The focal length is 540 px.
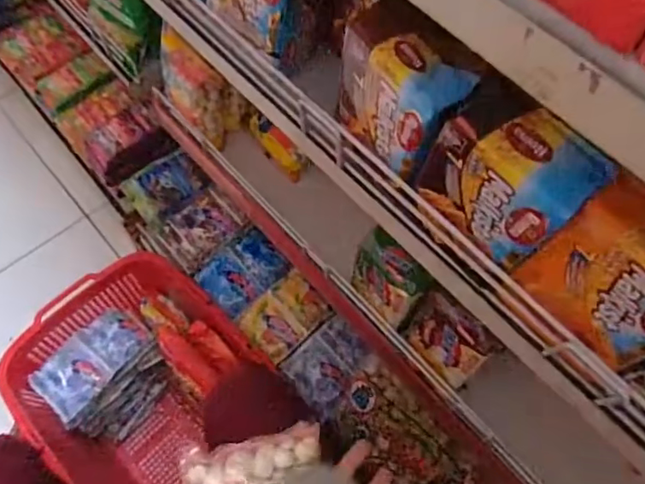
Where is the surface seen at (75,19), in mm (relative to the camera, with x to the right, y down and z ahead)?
(-368, -331, 776)

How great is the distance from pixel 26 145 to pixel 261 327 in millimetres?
837

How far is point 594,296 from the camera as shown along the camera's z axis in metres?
0.292

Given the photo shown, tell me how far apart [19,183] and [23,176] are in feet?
0.068

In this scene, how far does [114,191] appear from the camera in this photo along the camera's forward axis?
92.4 cm

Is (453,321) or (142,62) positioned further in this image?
(142,62)

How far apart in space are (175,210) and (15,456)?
0.474 m

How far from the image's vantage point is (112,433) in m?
0.871

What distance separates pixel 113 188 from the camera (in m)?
0.921

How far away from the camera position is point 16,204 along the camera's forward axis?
4.308ft

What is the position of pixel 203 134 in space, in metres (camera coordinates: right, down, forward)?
(-0.149, -0.134, 0.663)

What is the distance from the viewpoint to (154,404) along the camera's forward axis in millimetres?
930

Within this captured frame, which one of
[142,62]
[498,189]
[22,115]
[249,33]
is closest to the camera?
[498,189]

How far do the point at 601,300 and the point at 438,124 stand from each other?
0.416 ft

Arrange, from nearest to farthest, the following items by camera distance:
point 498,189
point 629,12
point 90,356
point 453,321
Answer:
point 629,12 < point 498,189 < point 453,321 < point 90,356

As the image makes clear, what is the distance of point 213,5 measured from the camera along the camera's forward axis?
41.1 centimetres

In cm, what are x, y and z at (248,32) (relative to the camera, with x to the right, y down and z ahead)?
(-5.7, -16.0, 40.3)

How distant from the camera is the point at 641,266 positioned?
257 millimetres

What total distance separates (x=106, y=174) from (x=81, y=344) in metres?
0.283

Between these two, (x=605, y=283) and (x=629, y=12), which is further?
(x=605, y=283)

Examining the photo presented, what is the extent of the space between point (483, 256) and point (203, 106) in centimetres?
43.4

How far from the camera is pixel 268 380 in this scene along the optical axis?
80.0 centimetres

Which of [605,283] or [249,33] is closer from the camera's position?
[605,283]
